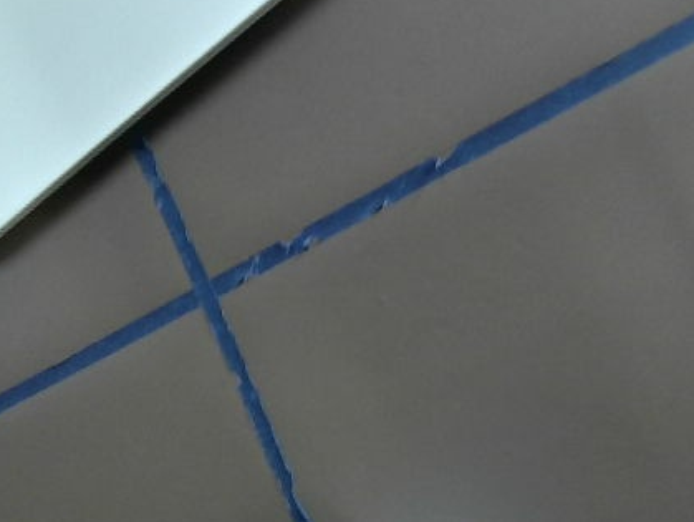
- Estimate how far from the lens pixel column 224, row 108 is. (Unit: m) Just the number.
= 0.367
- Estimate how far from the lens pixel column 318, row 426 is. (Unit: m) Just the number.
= 0.354
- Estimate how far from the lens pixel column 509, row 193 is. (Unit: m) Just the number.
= 0.326
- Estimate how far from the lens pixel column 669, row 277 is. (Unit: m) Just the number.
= 0.307
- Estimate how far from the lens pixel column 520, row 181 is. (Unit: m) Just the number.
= 0.324
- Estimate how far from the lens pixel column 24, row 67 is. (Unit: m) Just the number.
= 0.401
